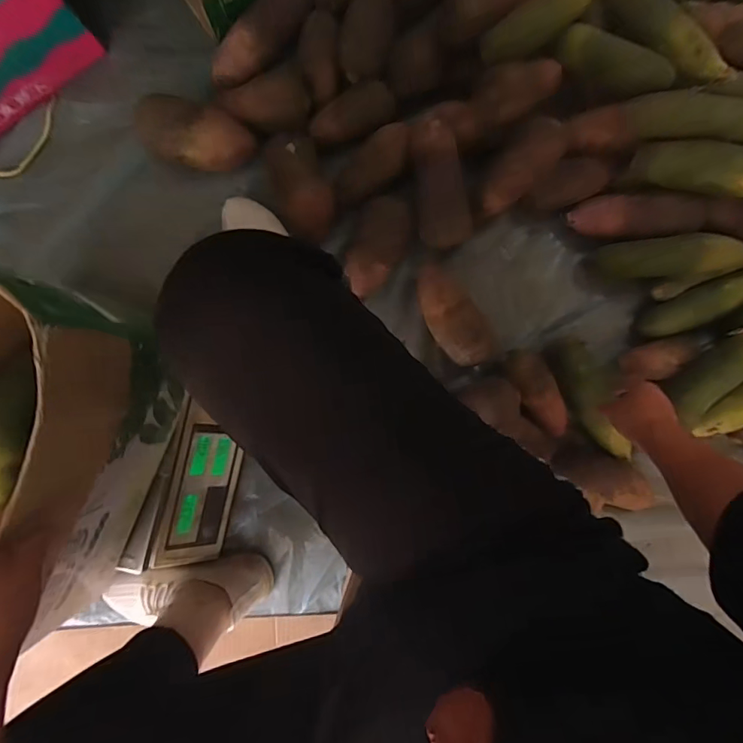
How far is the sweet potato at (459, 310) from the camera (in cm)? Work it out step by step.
Edges: (422, 266), (483, 363)
Real span ≈ 16.5 cm
Span in the image = √((483 - 422)² + (363 - 266)²) = 115 px
Focal length ≈ 450 px
Depth = focal length × real span / span in the image = 450 × 16.5 / 115 = 64.6 cm
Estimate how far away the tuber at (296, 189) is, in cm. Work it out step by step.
Edges: (283, 136), (319, 243)
Real span ≈ 15.7 cm
Span in the image = √((319 - 283)² + (243 - 136)²) = 113 px
Depth = focal length × real span / span in the image = 450 × 15.7 / 113 = 62.5 cm
